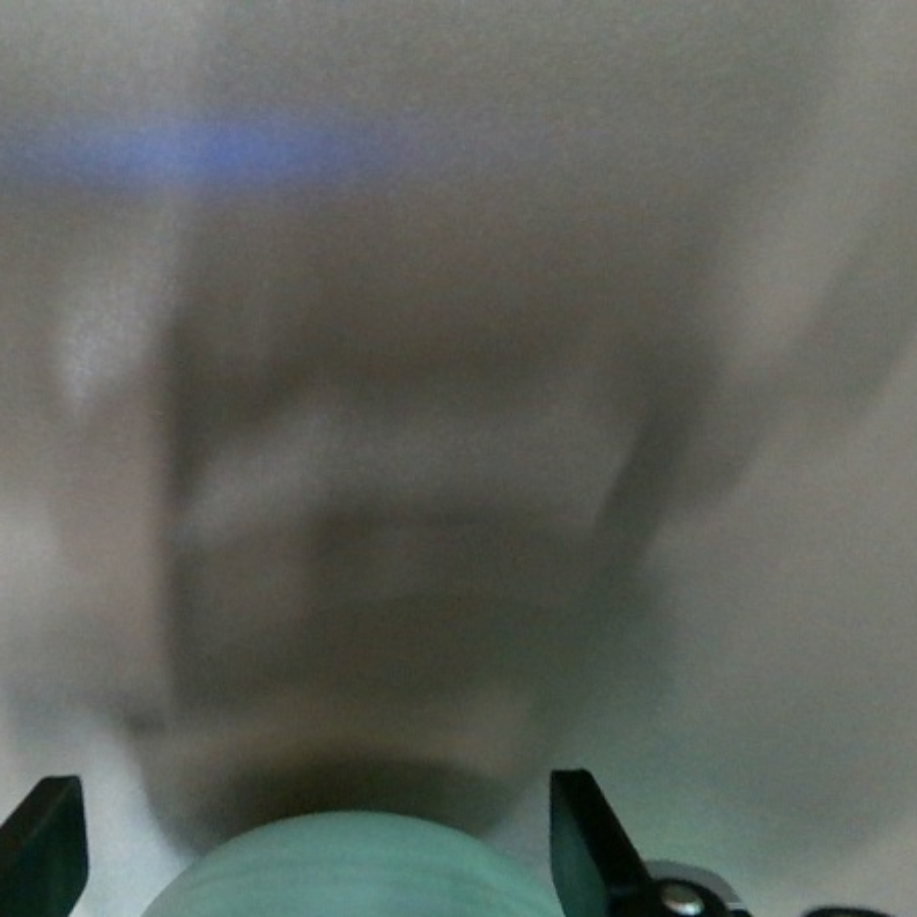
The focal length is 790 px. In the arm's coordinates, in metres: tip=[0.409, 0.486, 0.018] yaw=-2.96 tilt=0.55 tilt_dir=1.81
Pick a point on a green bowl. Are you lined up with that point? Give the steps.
Green bowl: pixel (338, 899)
Where the gripper would land: (320, 781)
Error right in the picture ≈ 0.004 m
Error up in the picture ≈ 0.003 m
Picture right, in the arm's axes = (cos(yaw), sin(yaw)) = (cos(-2.96), sin(-2.96)) = (-0.984, -0.181)
Picture up, in the arm's axes = (-sin(yaw), cos(yaw)) = (0.181, -0.984)
Move = error right × picture right + error up × picture up = 0.004 × (-0.984, -0.181) + 0.003 × (0.181, -0.984) = (-0.003, -0.004) m
Goal = tip + move = (0.409, 0.486) + (-0.003, -0.004) = (0.406, 0.482) m
Distance to move = √((-0.003)² + (-0.004)²) = 0.005 m
Lined up (within 0.02 m)? 0.005 < 0.02, so yes
